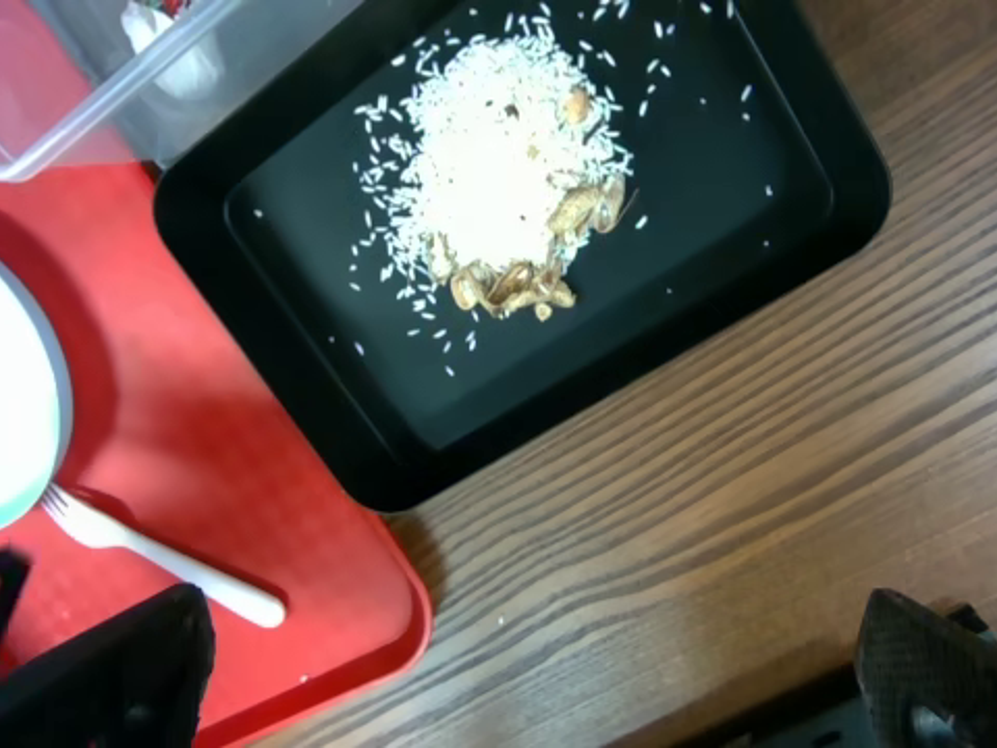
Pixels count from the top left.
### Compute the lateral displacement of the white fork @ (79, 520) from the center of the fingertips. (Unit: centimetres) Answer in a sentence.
In the left-right direction, the white fork @ (79, 520) is displaced from the claw by 26.3 centimetres left.

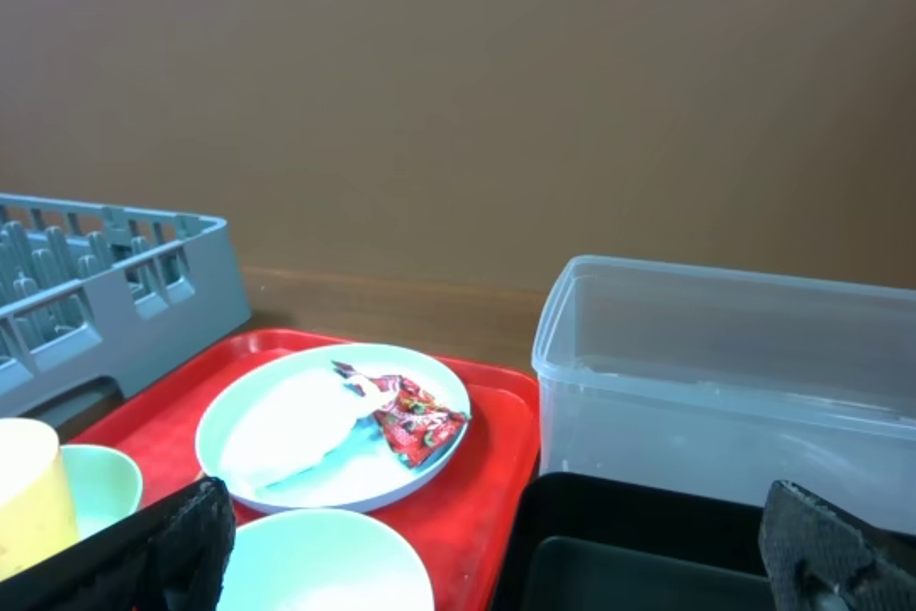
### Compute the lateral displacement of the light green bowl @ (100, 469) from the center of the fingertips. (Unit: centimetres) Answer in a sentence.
In the left-right direction, the light green bowl @ (100, 469) is displaced from the claw by 22.3 centimetres left.

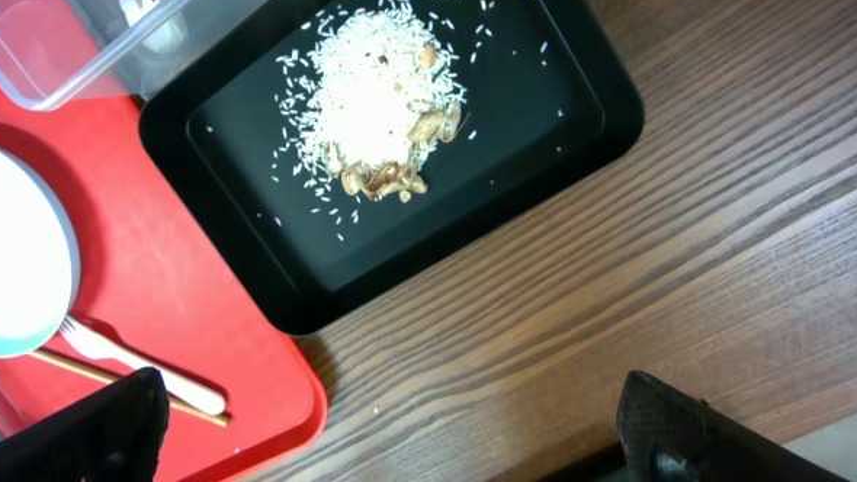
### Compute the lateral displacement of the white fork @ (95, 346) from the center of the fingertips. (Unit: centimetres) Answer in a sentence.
In the left-right direction, the white fork @ (95, 346) is displaced from the claw by 24.9 centimetres left.

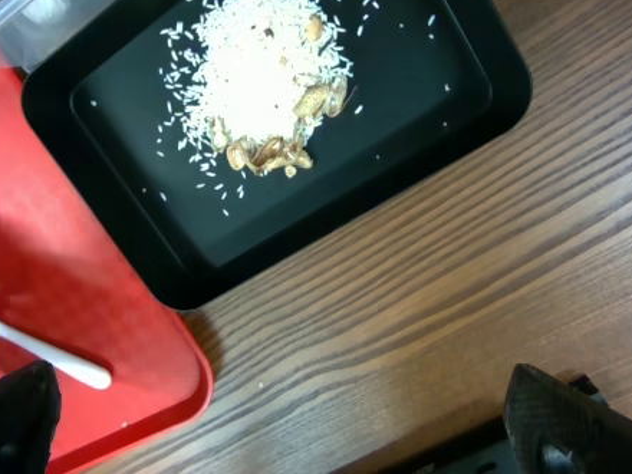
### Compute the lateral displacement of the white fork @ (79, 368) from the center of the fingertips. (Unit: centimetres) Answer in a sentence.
In the left-right direction, the white fork @ (79, 368) is displaced from the claw by 16.9 centimetres left.

